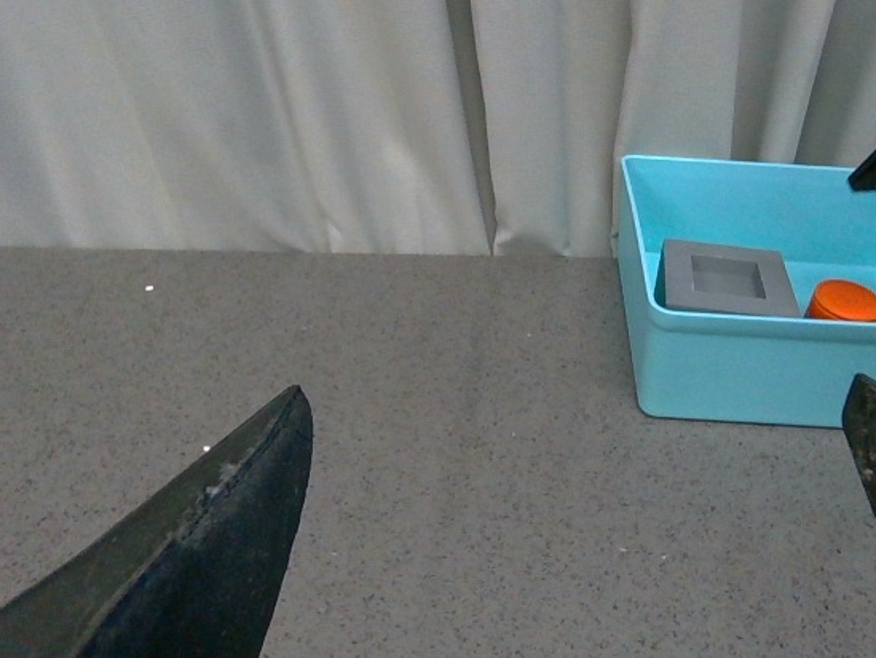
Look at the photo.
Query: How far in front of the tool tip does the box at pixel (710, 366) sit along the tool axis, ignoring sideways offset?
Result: 257 mm
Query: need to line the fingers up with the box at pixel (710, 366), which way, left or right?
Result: right
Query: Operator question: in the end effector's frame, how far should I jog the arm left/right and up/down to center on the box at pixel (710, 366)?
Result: right by 122 mm, down by 189 mm
